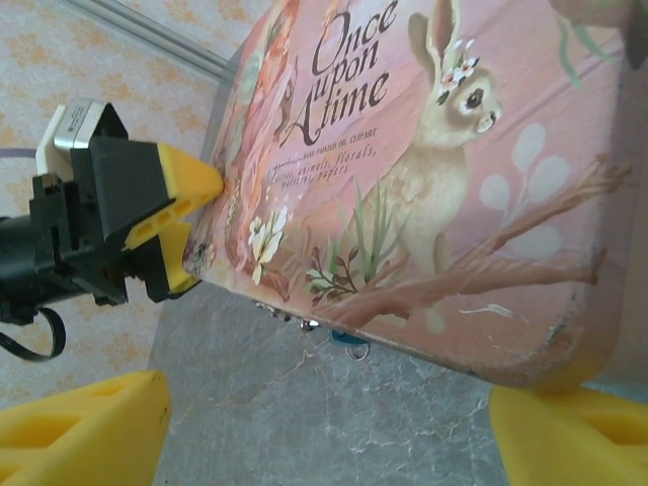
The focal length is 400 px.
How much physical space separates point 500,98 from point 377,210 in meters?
0.040

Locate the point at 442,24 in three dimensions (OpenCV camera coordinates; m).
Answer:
(0.030, -0.057, 0.103)

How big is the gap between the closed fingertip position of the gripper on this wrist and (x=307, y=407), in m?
0.174

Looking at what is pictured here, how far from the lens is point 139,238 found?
20.7 cm

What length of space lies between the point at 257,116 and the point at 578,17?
16.6 cm

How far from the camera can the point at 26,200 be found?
0.589 metres

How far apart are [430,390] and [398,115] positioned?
0.127 meters

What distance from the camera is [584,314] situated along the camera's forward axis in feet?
0.198

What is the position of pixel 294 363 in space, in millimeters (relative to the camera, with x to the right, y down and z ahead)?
(-24, 87, 277)

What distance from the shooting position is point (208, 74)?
0.762 metres

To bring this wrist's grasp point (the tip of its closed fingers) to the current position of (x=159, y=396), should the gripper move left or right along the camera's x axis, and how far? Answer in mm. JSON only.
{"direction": "left", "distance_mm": 39}

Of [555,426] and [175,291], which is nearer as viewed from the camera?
[555,426]

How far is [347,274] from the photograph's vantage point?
0.111 m

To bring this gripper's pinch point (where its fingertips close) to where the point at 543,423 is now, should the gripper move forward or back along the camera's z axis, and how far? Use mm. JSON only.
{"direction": "back", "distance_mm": 21}

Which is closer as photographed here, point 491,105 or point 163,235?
point 491,105

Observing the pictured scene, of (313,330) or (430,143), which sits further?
(313,330)

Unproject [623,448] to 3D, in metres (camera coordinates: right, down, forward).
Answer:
(0.045, 0.032, 0.060)

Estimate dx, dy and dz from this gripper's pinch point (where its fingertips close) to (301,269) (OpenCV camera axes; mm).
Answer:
(-9, -25, 40)

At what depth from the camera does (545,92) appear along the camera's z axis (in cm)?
7.3

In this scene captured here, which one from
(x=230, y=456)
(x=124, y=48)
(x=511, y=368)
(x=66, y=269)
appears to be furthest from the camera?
(x=124, y=48)

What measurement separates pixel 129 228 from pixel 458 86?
0.549 feet

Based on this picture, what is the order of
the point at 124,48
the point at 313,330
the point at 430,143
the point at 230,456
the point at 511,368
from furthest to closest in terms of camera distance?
1. the point at 124,48
2. the point at 230,456
3. the point at 313,330
4. the point at 430,143
5. the point at 511,368

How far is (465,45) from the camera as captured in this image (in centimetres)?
9.5

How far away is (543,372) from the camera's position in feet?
0.210

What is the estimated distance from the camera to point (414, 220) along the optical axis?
9.4cm

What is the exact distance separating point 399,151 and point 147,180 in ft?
0.482

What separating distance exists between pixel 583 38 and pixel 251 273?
0.437 ft
